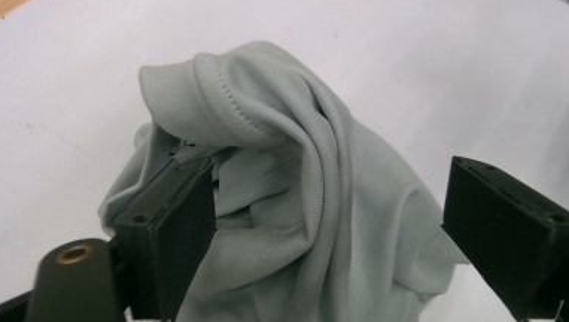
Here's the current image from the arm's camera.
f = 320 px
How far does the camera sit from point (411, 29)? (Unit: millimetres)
~308 millimetres.

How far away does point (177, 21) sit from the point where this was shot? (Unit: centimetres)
~29.2 centimetres.

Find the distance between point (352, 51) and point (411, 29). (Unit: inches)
~2.7 inches.

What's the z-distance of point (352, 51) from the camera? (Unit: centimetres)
~29.6 centimetres.

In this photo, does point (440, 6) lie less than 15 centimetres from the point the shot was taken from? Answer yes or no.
No.

